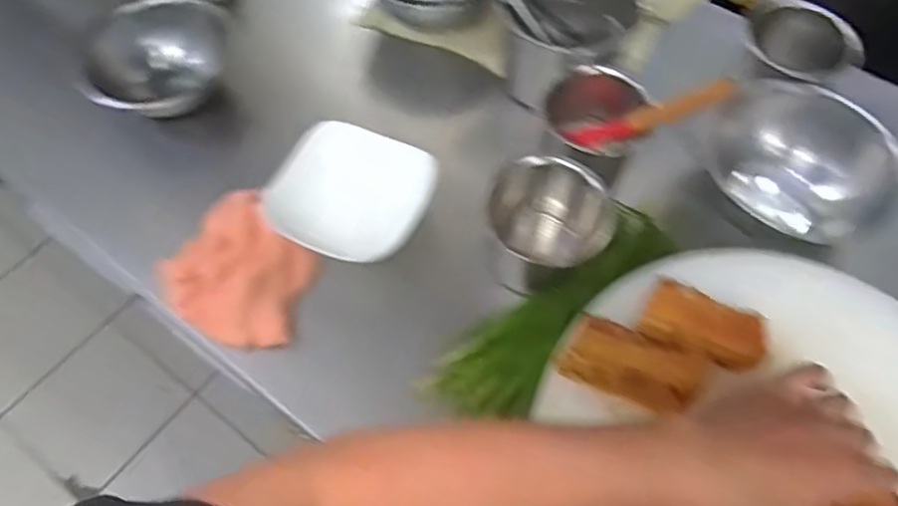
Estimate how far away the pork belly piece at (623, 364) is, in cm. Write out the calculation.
Opposite edges: (567, 341), (697, 391)
Actual size ≈ 10.0 cm
Size in pixels = √((697 - 567)² + (391 - 341)²) = 139 px
Focal length ≈ 630 px
Distance = focal length · actual size / size in pixels = 630 · 10.0 / 139 = 45.3 cm
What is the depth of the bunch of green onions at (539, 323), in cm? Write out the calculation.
Opposite edges: (651, 217), (458, 412)
Actual size ≈ 25.7 cm
Size in pixels = √((651 - 458)² + (412 - 217)²) = 274 px
Distance = focal length · actual size / size in pixels = 630 · 25.7 / 274 = 59.1 cm
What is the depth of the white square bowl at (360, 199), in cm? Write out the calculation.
Opposite edges: (279, 166), (419, 222)
Actual size ≈ 15.0 cm
Size in pixels = √((419 - 279)² + (222 - 166)²) = 151 px
Distance = focal length · actual size / size in pixels = 630 · 15.0 / 151 = 62.6 cm
